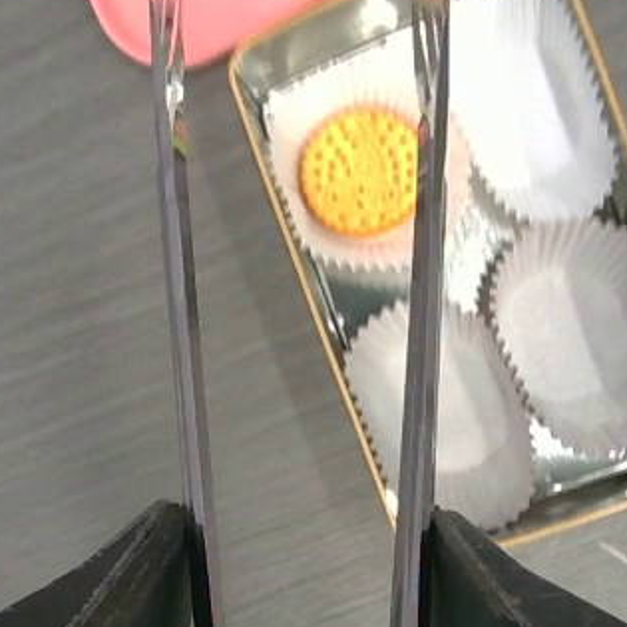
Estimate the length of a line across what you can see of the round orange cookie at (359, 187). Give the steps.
True size ≈ 4.7 cm
Edge pixels: (359, 108), (359, 235)
Size in pixels = 235 - 108 = 127 px
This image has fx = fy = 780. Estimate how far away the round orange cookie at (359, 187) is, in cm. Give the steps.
Depth = focal length · true size / size in pixels = 780 · 4.7 / 127 = 28.9 cm
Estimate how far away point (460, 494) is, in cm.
29.3
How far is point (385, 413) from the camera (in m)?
0.292
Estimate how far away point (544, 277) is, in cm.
28.6
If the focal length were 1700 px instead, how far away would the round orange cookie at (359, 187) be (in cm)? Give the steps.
Depth = focal length · true size / size in pixels = 1700 · 4.7 / 127 = 62.9 cm
